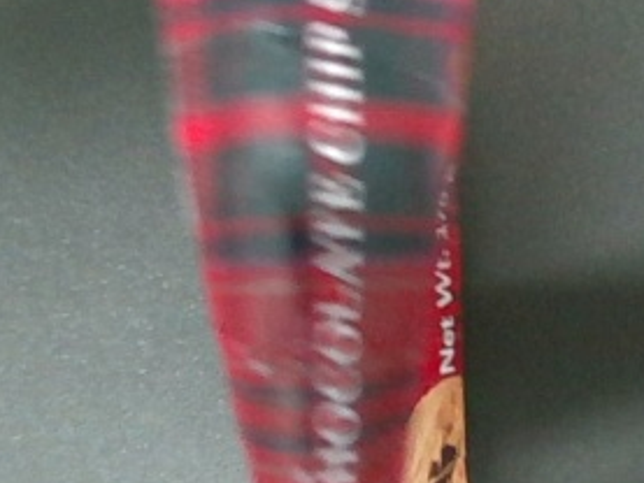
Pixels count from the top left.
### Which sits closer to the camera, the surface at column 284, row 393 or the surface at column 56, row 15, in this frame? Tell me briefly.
Looks like the surface at column 284, row 393.

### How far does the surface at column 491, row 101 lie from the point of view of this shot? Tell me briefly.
18 cm, roughly.

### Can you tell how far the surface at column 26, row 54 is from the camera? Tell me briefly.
Maybe 19 cm.

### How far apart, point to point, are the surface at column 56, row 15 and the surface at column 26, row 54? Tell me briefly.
roughly 1 cm

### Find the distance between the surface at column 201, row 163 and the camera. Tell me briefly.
Roughly 10 cm from the viewpoint.

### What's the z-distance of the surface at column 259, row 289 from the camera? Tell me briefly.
About 10 cm from the camera.

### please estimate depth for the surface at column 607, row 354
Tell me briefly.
Roughly 18 cm.

